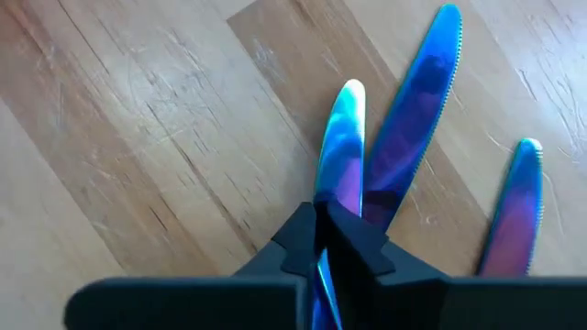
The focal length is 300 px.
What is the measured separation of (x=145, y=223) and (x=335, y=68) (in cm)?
8.5

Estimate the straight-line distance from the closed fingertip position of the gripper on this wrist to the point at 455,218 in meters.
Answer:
0.049

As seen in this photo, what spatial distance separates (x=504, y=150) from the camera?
11.0 centimetres

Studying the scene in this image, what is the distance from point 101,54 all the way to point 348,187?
3.69 inches

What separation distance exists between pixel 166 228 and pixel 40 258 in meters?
0.043

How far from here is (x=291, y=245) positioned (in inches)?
2.81

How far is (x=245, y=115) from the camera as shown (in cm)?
10.3

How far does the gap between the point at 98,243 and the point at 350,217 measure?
0.282ft

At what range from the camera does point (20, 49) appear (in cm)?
9.7

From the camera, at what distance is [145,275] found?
103 mm

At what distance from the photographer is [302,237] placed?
75 mm

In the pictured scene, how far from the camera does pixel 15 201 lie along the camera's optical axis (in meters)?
0.099

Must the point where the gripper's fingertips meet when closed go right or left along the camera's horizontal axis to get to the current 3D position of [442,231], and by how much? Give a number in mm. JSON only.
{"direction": "right", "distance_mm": 44}

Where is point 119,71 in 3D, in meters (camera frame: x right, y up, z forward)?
(-0.059, 0.032, 0.099)

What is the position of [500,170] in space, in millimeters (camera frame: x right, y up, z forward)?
(77, -1, 110)

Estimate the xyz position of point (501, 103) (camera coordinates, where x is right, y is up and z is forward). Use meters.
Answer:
(0.076, 0.023, 0.109)

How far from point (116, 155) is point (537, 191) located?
0.153 metres

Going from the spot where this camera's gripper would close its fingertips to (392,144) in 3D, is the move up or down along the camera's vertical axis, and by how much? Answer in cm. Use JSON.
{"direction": "up", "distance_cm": 2.6}

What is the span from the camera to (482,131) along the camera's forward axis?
0.109 metres

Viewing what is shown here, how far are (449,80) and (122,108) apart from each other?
11.4 cm

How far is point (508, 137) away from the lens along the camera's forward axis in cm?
11.0

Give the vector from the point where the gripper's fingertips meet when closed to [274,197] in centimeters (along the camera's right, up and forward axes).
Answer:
(-1.7, 0.7, -0.4)
